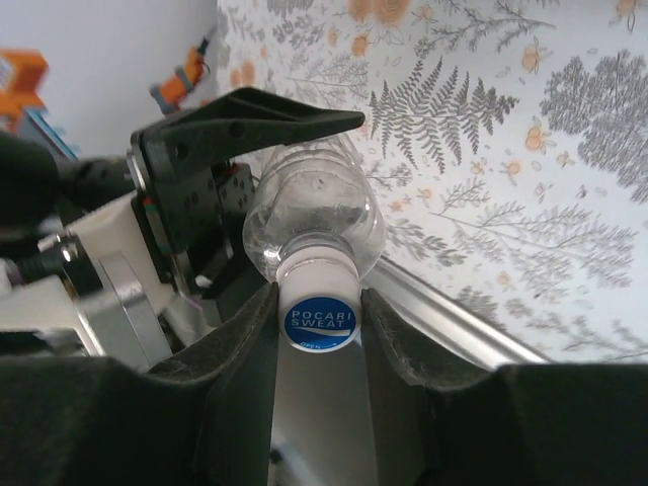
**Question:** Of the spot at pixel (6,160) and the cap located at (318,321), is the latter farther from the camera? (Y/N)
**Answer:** N.

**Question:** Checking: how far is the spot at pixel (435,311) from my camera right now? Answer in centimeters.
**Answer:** Somewhere near 41.4 cm.

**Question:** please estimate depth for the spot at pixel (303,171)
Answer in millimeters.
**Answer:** 183 mm from the camera.

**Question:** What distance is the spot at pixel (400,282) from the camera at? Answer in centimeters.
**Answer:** 44.4 cm from the camera.

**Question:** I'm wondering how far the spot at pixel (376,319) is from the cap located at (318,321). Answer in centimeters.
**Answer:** Best guess: 3.0 cm.

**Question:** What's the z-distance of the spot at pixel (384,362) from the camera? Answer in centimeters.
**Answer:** The spot at pixel (384,362) sits about 9.2 cm away.

